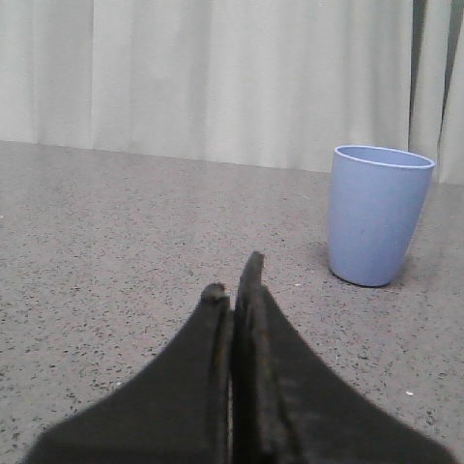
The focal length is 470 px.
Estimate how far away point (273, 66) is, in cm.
74.2
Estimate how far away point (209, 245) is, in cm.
44.6
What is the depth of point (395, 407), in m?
0.26
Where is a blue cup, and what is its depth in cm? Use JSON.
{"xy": [379, 184], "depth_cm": 35.3}
